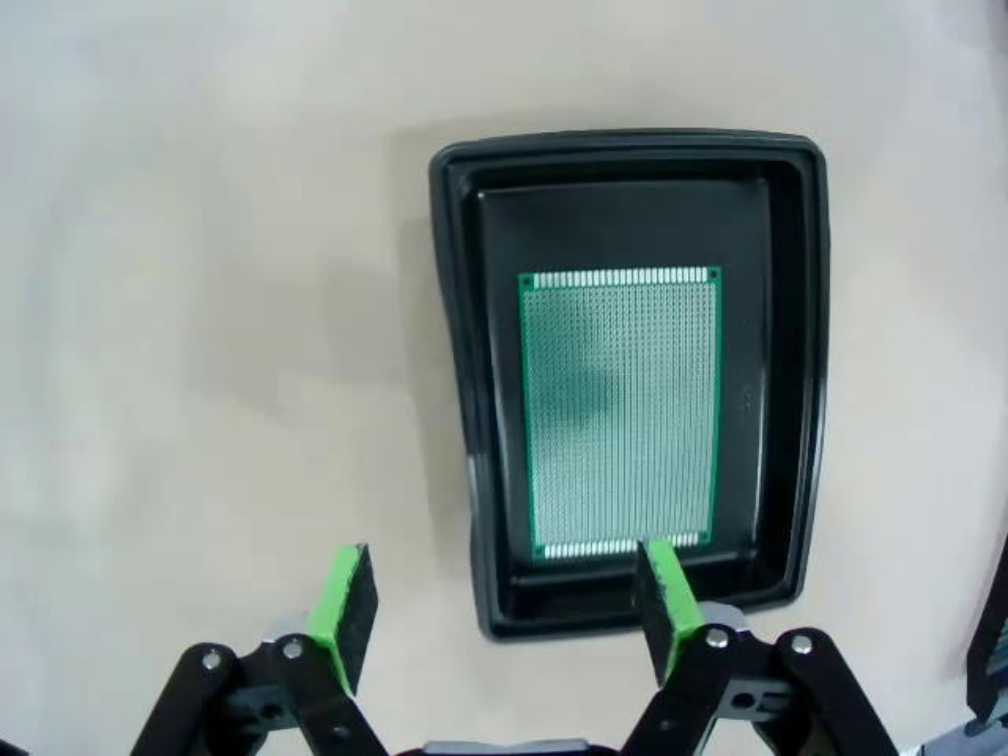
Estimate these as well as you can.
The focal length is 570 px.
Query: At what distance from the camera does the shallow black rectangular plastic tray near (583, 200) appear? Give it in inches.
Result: 8.0 inches.
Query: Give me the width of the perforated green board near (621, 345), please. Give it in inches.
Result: 3.1 inches.
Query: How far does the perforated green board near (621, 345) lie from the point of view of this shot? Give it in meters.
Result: 0.217 meters.
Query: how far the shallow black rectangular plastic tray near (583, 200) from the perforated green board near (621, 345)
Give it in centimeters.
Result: 5.8 centimeters.
